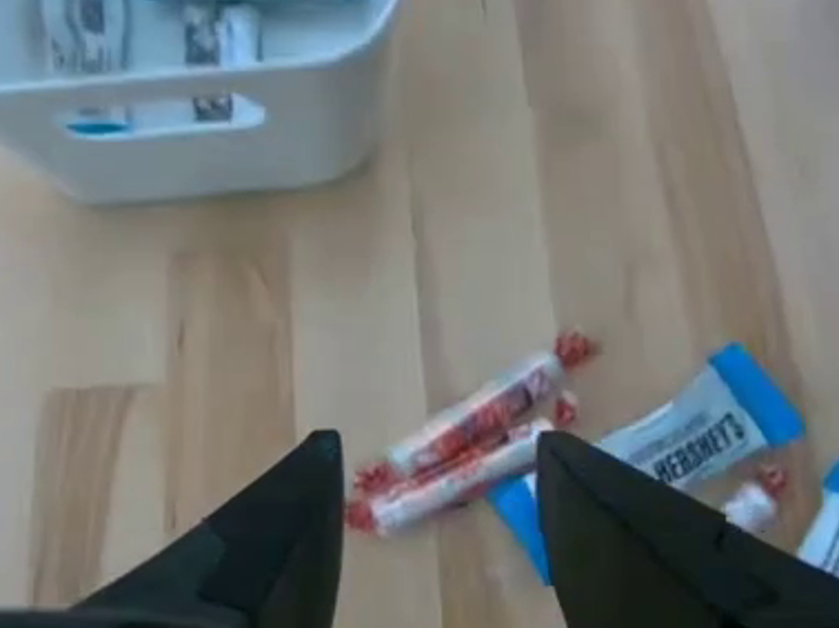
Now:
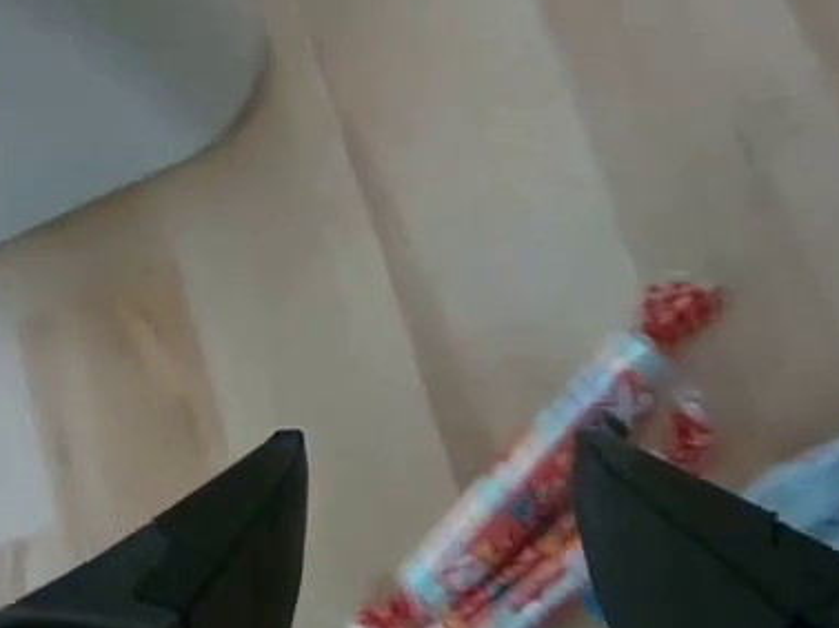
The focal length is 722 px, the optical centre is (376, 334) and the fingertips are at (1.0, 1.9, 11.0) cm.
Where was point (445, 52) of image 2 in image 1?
[480, 174]
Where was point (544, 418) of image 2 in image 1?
[491, 384]
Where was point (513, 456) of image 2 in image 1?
[468, 400]
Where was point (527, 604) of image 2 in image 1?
[456, 480]
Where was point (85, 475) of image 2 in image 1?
[192, 359]
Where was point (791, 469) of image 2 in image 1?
[611, 436]
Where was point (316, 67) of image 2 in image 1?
[405, 159]
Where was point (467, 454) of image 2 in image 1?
[438, 395]
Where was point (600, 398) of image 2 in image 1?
[523, 379]
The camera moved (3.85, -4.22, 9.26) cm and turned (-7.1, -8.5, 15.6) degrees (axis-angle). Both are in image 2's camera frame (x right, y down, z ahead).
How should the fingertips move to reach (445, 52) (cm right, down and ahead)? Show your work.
Match in image 1: (480, 174)
Lens distortion: small
Corrected for the turn = (480, 174) rotated by (7.1, 8.5, -15.6) degrees = (534, 33)
Parallax in x = 534 − 445 = 89 px
Pixels from centre = 534 − 376 = 158 px
Depth = (focal length × move right − pixels from centre × move ahead) ÷ parallax = (722 × 3.85 − 158 × 9.26) ÷ 89 = (2779.7 − 1463.08) ÷ 89 = 1316.62 ÷ 89 = 14.8 cm
Right of the camera = (x − centre x) × depth ÷ focal length = (445 − 376) × 14.8 ÷ 722 = 1.4 cm
Down from the camera = (y − centre y) × depth ÷ focal length = (52 − 334) × 14.8 ÷ 722 = -5.8 cm
From the fingertips = (right, down, depth) − fingertips = (1.4, -5.8, 14.8) − (1.0, 1.9, 11.0) = (0.4, -7.7, 3.8) cm
Between the fingers? no
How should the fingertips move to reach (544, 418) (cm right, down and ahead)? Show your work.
Match in image 1: (491, 384)
Lens distortion: small
Corrected for the turn = (491, 384) rotated by (7.1, 8.5, -15.6) degrees = (601, 247)
Parallax in y = 247 − 418 = -171 px
Pixels from centre = 247 − 334 = -87 px
Depth = (focal length × move down − pixels from centre × move ahead) ÷ parallax = (722 × (-4.22) − (-87) × 9.26) ÷ (-171) = (-3046.84 − (-805.62)) ÷ (-171) = -2241.22 ÷ (-171) = 13.1 cm
Right of the camera = (x − centre x) × depth ÷ focal length = (544 − 376) × 13.1 ÷ 722 = 3.0 cm
Down from the camera = (y − centre y) × depth ÷ focal length = (418 − 334) × 13.1 ÷ 722 = 1.5 cm
From the fingertips = (right, down, depth) − fingertips = (3.0, 1.5, 13.1) − (1.0, 1.9, 11.0) = (2.0, -0.4, 2.1) cm
Between the fingers? no
